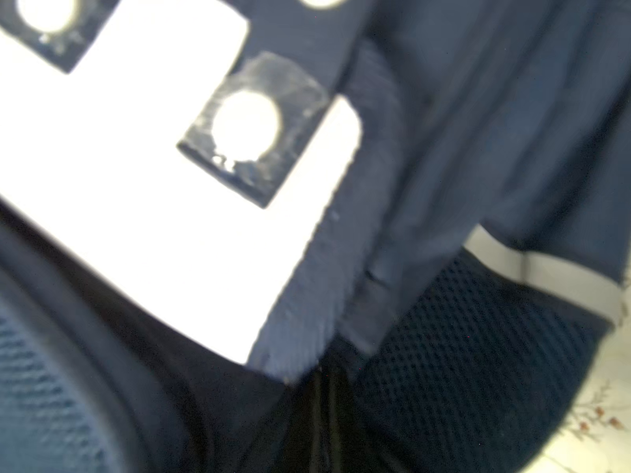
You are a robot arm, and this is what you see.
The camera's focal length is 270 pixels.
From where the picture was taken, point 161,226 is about 71 millimetres away.
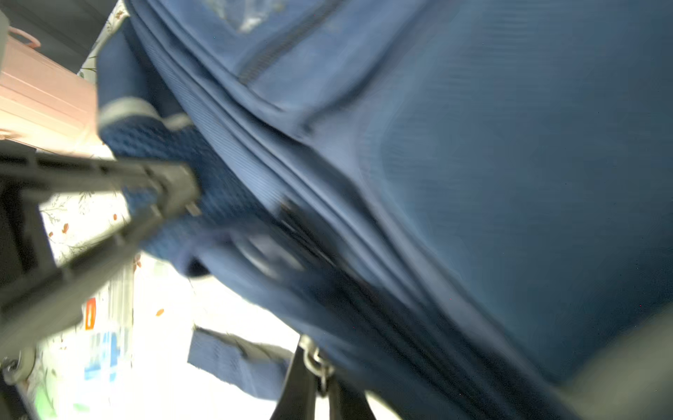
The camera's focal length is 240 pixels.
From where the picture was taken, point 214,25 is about 104 millimetres away.
